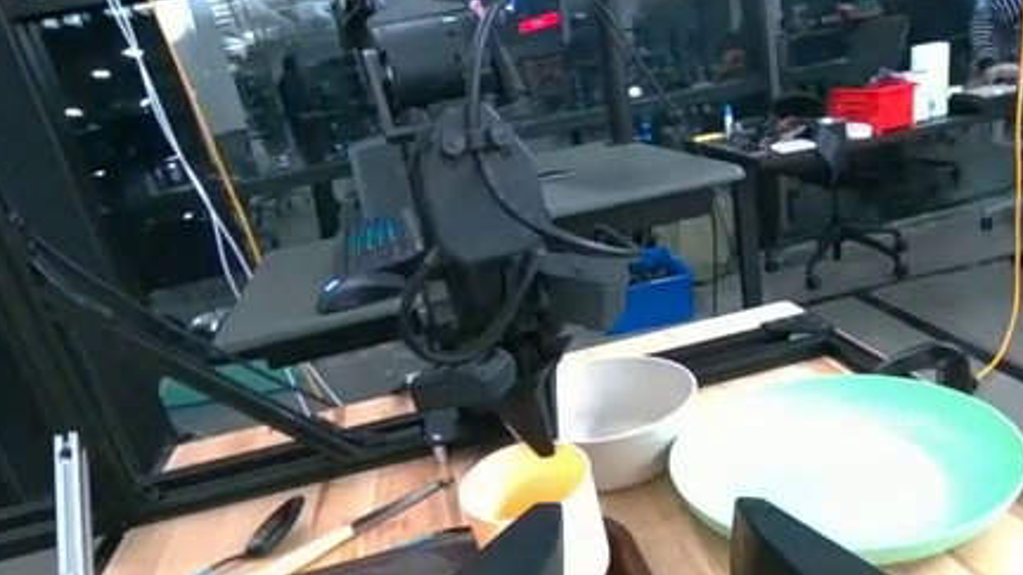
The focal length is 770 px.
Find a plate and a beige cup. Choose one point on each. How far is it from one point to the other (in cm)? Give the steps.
Plate: pixel (884, 457), depth ≈ 61.4 cm
Beige cup: pixel (517, 481), depth ≈ 52.7 cm
Gap in the image plane ≈ 28.8 cm
Depth gap = 61.4 - 52.7 = 8.7 cm
Distance = sqrt(gap in the image plane^2 + depth gap^2) = sqrt(28.8^2 + 8.7^2) = 30.1 cm
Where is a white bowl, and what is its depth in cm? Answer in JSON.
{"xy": [621, 396], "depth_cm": 72.9}
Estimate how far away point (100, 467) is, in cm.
70.1
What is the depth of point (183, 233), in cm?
363.8
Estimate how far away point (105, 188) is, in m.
3.547
